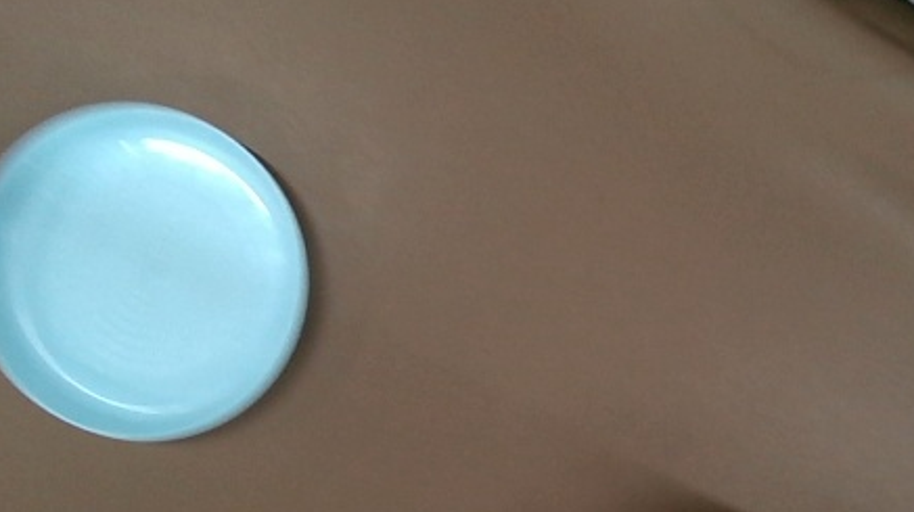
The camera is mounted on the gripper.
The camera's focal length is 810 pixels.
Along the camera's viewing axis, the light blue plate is 46.2 cm out.
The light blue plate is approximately 19.4 cm in width.
